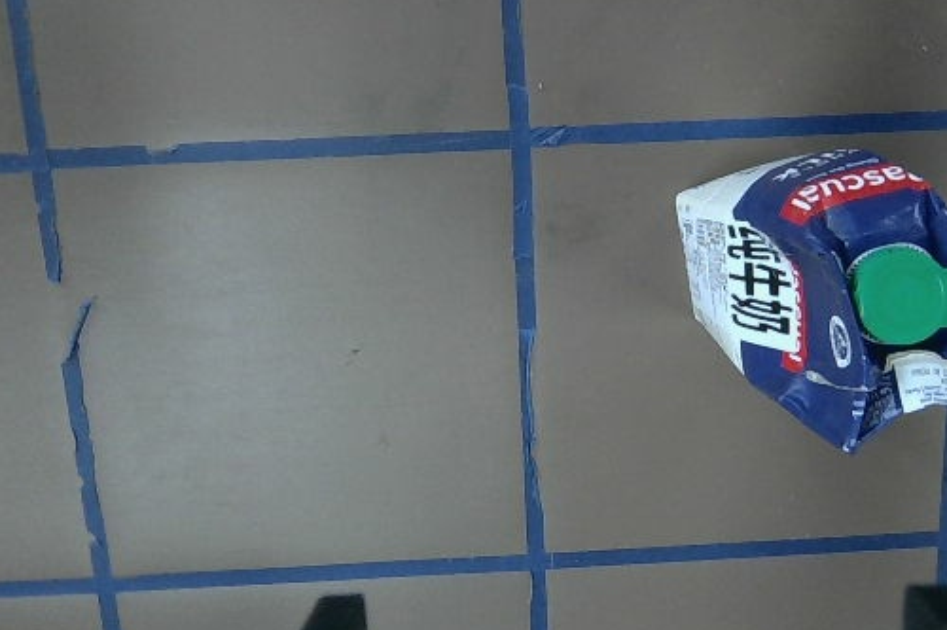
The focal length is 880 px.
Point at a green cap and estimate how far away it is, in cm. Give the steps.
Location: (908, 299)
Edge pixels: (908, 245), (908, 343)
Size in the image = 343 - 245 = 98 px
Physical size: about 3.1 cm
Depth = focal length * physical size / size in the image = 880 * 3.1 / 98 = 27.8 cm
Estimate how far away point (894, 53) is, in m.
0.448
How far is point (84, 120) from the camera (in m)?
0.441
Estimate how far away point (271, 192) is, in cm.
45.2
